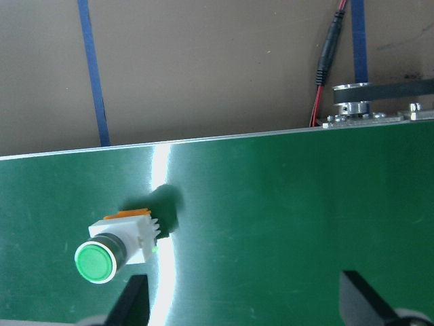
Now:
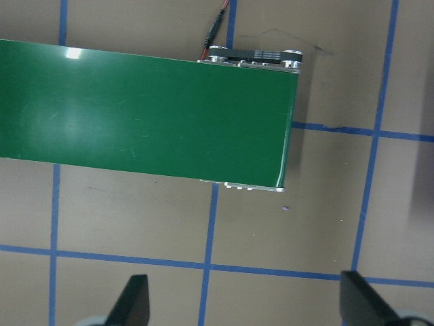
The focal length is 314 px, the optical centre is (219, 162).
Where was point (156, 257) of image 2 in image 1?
out of view
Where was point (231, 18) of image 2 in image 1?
[357, 21]
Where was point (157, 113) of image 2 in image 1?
[266, 229]
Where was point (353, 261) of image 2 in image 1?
out of view
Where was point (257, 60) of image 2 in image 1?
out of view
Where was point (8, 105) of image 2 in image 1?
[44, 248]
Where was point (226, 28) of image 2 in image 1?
[350, 40]
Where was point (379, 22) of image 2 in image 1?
out of view
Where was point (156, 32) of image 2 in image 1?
[233, 79]
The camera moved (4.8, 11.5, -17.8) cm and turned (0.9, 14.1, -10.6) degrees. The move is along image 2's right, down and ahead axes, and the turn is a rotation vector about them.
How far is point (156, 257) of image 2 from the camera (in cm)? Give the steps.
Same point in image 1: out of view, so can't triangulate
Estimated depth ≈ 50.2 cm
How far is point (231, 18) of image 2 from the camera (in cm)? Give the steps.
Same point in image 1: (357, 21)
Lens distortion: small
With the camera's turn undone = (357, 21) rotated by (-0.9, -14.1, 10.6) degrees = (293, 56)
Disparity in x = 293 − 231 = 62 px
Pixels from centre = 293 − 219 = 74 px
Depth = (focal length × move right − pixels from centre × move ahead) ÷ disparity = (314 × 4.8 − 74 × (-17.8)) ÷ 62 = (1507.2 − (-1317.2)) ÷ 62 = 2824.4 ÷ 62 = 45.6 cm
